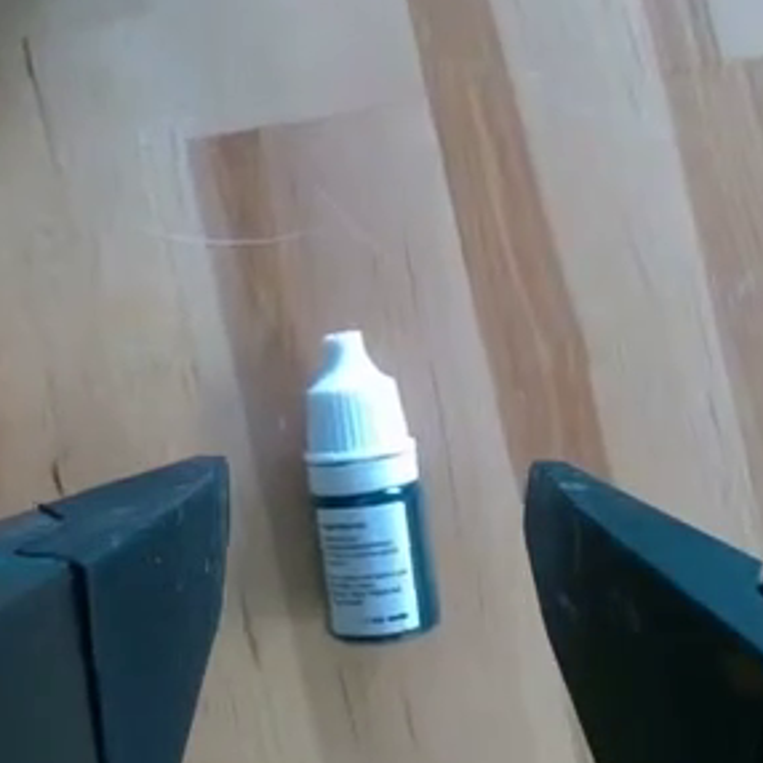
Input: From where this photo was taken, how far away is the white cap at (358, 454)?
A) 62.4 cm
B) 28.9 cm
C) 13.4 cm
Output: C
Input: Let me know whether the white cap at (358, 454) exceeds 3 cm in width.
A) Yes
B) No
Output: B
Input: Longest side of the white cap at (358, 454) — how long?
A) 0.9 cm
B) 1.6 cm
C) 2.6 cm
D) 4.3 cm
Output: C
